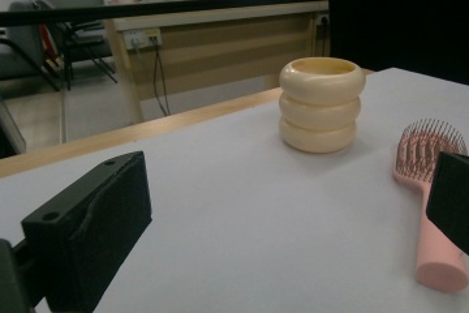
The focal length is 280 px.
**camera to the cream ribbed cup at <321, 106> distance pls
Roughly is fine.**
33 centimeters

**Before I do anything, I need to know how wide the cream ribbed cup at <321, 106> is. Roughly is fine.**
10 centimeters

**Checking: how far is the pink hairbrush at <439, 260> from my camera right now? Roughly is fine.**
19 centimeters

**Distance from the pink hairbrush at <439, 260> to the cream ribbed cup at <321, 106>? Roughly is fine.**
19 centimeters

